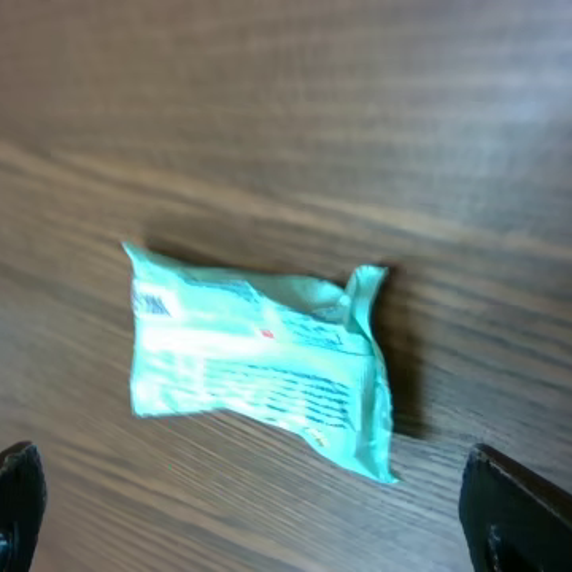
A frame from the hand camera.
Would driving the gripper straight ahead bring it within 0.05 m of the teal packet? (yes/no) Yes
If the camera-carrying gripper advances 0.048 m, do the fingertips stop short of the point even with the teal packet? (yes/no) Yes
